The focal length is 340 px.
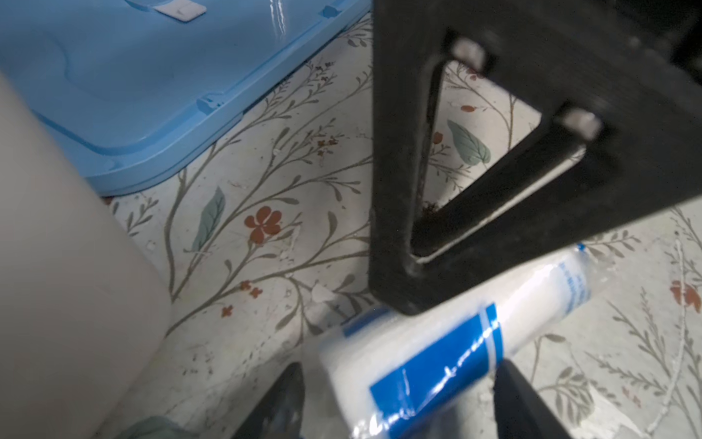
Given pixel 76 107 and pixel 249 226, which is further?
pixel 76 107

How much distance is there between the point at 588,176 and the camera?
0.06 metres

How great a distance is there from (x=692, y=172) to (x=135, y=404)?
0.493 feet

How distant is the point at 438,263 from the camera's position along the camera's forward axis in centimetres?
8.1

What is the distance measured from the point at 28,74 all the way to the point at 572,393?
28.3cm

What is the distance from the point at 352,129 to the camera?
0.579 ft

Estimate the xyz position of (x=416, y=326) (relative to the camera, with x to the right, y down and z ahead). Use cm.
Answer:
(1.9, 2.7, 9.4)

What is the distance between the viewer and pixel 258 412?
8.2 centimetres

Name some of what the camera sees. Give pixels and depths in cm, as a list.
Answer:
- blue label [426, 366]: 9.0 cm

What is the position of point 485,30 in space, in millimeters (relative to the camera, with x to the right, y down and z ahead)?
(20, -27, 46)

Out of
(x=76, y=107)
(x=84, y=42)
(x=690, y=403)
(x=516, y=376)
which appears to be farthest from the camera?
(x=84, y=42)

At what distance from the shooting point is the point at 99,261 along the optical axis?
86mm

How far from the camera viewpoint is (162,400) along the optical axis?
0.12 metres

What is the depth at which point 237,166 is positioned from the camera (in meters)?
0.17

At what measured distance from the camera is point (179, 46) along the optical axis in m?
0.21

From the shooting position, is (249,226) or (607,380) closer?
(607,380)

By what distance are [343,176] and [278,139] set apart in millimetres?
40

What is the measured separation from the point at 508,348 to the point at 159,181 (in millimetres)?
152
